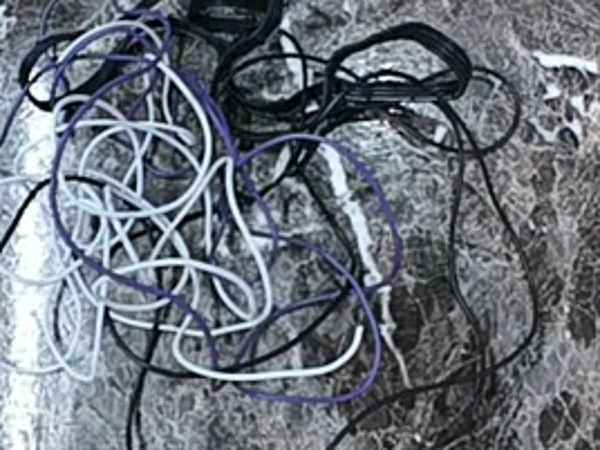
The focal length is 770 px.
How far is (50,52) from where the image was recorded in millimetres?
288

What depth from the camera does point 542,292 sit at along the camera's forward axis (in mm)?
258

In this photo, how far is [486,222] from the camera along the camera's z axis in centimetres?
26.5

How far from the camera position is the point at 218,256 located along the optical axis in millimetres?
264

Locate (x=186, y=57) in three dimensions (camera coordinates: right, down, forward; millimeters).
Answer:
(-42, -64, 285)

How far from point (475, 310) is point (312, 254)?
0.06 m

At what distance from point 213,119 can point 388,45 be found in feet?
0.23

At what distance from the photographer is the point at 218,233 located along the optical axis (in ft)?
0.87

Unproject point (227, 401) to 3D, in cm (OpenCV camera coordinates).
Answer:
(-2.4, 5.9, 25.2)

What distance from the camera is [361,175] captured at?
0.888 ft

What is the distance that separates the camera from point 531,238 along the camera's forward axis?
0.26m

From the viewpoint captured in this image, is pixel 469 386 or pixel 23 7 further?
pixel 23 7

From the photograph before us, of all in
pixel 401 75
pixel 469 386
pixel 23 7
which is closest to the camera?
pixel 469 386

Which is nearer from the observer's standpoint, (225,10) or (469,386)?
(469,386)

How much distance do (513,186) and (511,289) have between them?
37mm

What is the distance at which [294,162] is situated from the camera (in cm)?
27.2

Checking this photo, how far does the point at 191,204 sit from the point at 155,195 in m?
0.01

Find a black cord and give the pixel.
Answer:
(401,77)
